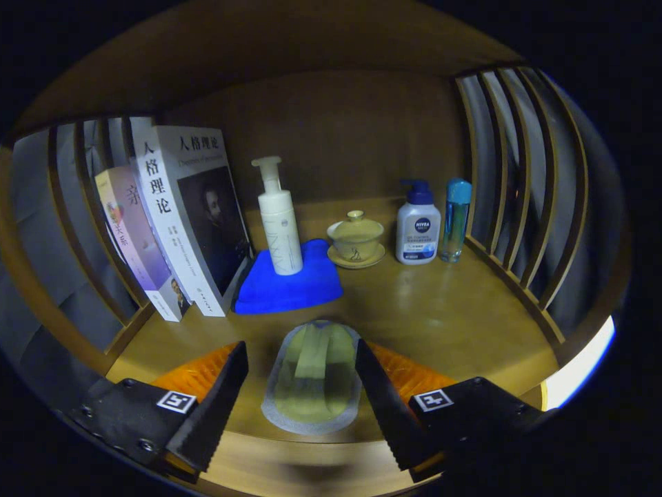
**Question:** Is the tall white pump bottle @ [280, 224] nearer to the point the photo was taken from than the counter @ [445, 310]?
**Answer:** No

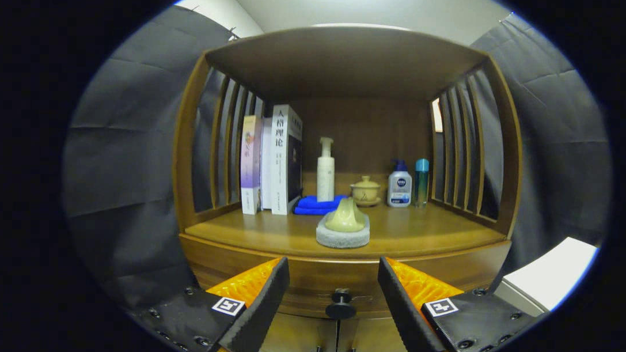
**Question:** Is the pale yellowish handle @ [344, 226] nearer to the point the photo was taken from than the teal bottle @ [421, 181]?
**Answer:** Yes

